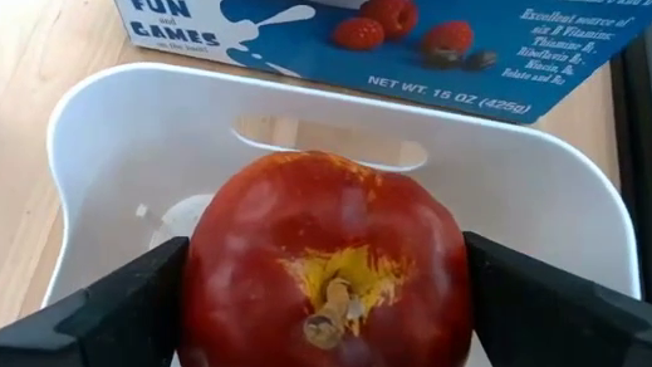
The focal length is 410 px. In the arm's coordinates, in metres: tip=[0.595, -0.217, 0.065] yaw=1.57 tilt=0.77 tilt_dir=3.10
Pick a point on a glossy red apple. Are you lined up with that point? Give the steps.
Glossy red apple: pixel (324, 273)
Where the gripper would land if lowered vertically: (318, 258)
Error right in the image ~ -0.003 m
Error up in the image ~ -0.011 m
Image right, in the arm's axes = (cos(yaw), sin(yaw)) = (cos(1.57), sin(1.57)) = (0.001, 1.000)
Image up, in the arm's axes = (-sin(yaw), cos(yaw)) = (-1.000, 0.001)
Move = error right * image right + error up * image up = -0.003 * (0.001, 1.000) + (-0.011) * (-1.000, 0.001) = (0.011, -0.003) m
New position = tip + move = (0.595, -0.217) + (0.011, -0.003) = (0.606, -0.220) m
Distance to move = sqrt(0.011**2 + (-0.003)**2) = 0.011 m
Lined up (within 0.02 m)? 0.011 < 0.02, so yes
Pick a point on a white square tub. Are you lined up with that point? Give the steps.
White square tub: pixel (98, 128)
Where the gripper would land if lowered vertically: (318, 258)
Error right in the image ~ -0.059 m
Error up in the image ~ 0.031 m
Image right, in the arm's axes = (cos(yaw), sin(yaw)) = (cos(1.57), sin(1.57)) = (0.001, 1.000)
Image up, in the arm's axes = (-sin(yaw), cos(yaw)) = (-1.000, 0.001)
Move = error right * image right + error up * image up = -0.059 * (0.001, 1.000) + 0.031 * (-1.000, 0.001) = (-0.031, -0.059) m
New position = tip + move = (0.595, -0.217) + (-0.031, -0.059) = (0.564, -0.276) m
Distance to move = sqrt((-0.031)**2 + (-0.059)**2) = 0.067 m
Lined up (within 0.02 m)? 0.067 >= 0.02, so no
